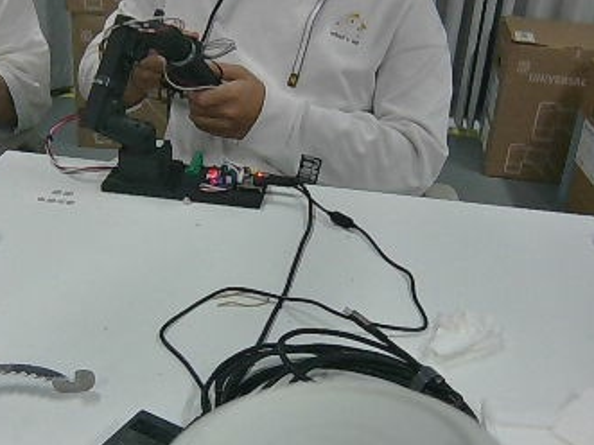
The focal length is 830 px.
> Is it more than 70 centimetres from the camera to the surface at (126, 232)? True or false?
True
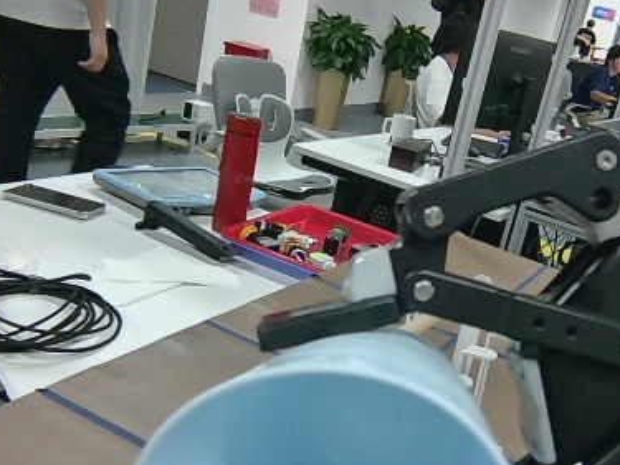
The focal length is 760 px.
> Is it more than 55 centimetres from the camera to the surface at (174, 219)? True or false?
True
